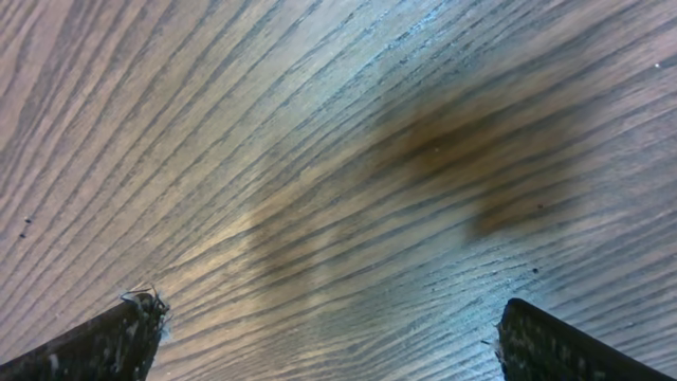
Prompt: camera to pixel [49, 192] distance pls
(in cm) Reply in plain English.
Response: Relative to the camera, pixel [49, 192] sits at a depth of 17.4 cm.

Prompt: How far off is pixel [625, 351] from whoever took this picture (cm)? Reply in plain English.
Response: The camera is separated from pixel [625, 351] by 11.8 cm.

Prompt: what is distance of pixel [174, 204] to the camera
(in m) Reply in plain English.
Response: The depth of pixel [174, 204] is 0.154 m.

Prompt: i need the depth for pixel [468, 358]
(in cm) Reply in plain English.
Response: The estimated depth of pixel [468, 358] from the camera is 13.5 cm.

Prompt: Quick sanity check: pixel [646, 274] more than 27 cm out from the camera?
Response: No

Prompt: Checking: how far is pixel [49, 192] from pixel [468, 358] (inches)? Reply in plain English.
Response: distance from pixel [49, 192] to pixel [468, 358] is roughly 8.4 in

